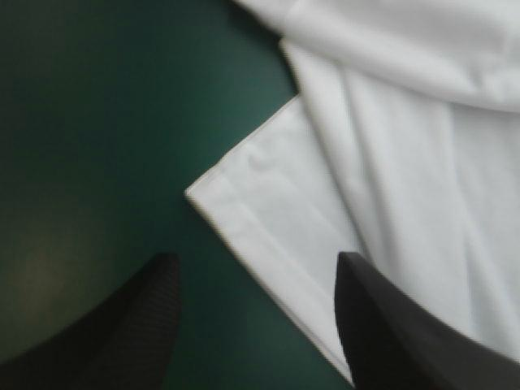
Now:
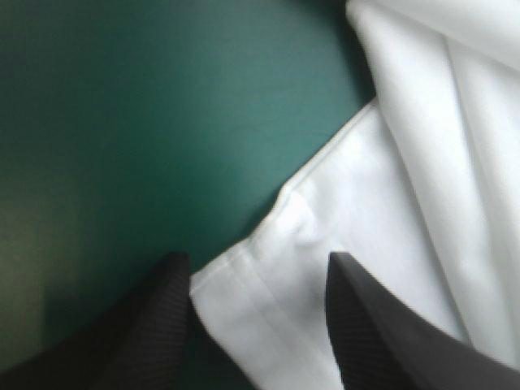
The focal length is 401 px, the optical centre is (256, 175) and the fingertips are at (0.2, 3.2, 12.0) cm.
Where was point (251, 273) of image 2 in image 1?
[223, 180]
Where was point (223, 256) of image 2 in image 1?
[205, 174]
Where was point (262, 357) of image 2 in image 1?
[231, 226]
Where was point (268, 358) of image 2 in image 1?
[234, 228]
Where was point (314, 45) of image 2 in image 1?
[262, 63]
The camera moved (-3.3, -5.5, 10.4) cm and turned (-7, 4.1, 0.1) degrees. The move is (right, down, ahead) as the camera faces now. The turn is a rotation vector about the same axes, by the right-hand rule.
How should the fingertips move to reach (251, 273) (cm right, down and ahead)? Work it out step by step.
Match in image 1: (223, 180)
Lens distortion: small
With the camera's turn undone = (223, 180) rotated by (7, -4.1, -0.1) degrees = (194, 131)
Disparity in y = 131 - 273 = -142 px
Pixels from centre = 131 - 175 = -44 px
Depth = (focal length × move down - pixels from centre × move ahead) / disparity = (401 × (-5.5) - (-44) × 10.4) / (-142) = (-2205.5 - (-457.6)) / (-142) = -1747.9 / (-142) = 12.3 cm
Right of the camera = (x - centre x) × depth / focal length = (251 - 256) × 12.3 / 401 = -0.2 cm
Down from the camera = (y - centre y) × depth / focal length = (273 - 175) × 12.3 / 401 = 3.0 cm
From the fingertips = (right, down, depth) - fingertips = (-0.2, 3.0, 12.3) - (0.2, 3.2, 12.0) = (-0.4, -0.2, 0.3) cm
Would closing now pinch that exact spot? yes
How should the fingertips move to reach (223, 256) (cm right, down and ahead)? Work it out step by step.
Match in image 1: (205, 174)
Lens distortion: small
With the camera's turn undone = (205, 174) rotated by (7, -4.1, -0.1) degrees = (175, 125)
Disparity in y = 125 - 256 = -131 px
Pixels from centre = 125 - 175 = -50 px
Depth = (focal length × move down - pixels from centre × move ahead) / disparity = (401 × (-5.5) - (-50) × 10.4) / (-131) = (-2205.5 - (-520)) / (-131) = -1685.5 / (-131) = 12.9 cm
Right of the camera = (x - centre x) × depth / focal length = (223 - 256) × 12.9 / 401 = -1.1 cm
Down from the camera = (y - centre y) × depth / focal length = (256 - 175) × 12.9 / 401 = 2.6 cm
From the fingertips = (right, down, depth) - fingertips = (-1.1, 2.6, 12.9) - (0.2, 3.2, 12.0) = (-1.3, -0.6, 0.9) cm
Would closing now pinch that exact spot? maybe
